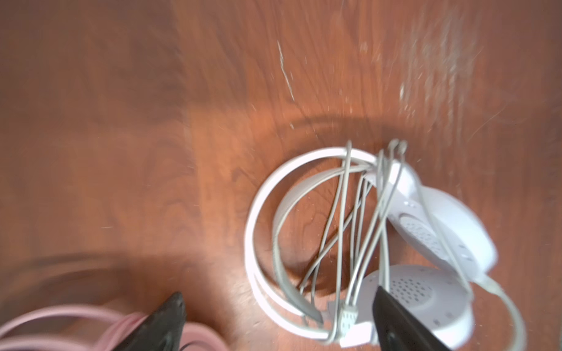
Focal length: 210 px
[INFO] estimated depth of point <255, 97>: 0.21m
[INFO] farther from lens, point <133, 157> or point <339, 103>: point <339, 103>
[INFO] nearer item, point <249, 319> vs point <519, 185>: point <249, 319>
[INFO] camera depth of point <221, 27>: 0.20m
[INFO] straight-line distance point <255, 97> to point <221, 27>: 0.07m
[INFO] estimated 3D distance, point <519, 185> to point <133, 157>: 0.50m
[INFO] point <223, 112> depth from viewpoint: 0.20m
